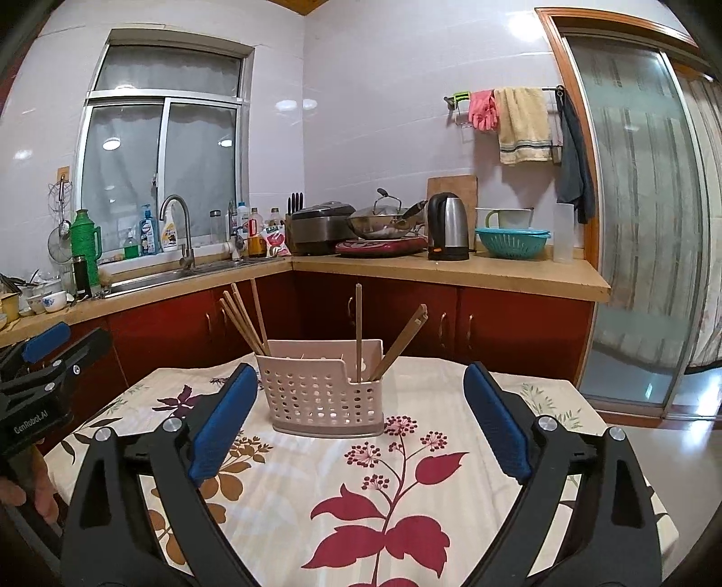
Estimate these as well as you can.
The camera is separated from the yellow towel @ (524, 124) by 837mm.
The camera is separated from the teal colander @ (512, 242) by 855mm.
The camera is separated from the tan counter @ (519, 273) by 648mm.
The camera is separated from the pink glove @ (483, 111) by 912mm.
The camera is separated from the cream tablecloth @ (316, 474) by 323mm.
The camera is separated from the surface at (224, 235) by 1484mm.
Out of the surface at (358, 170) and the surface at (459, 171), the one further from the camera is the surface at (358, 170).
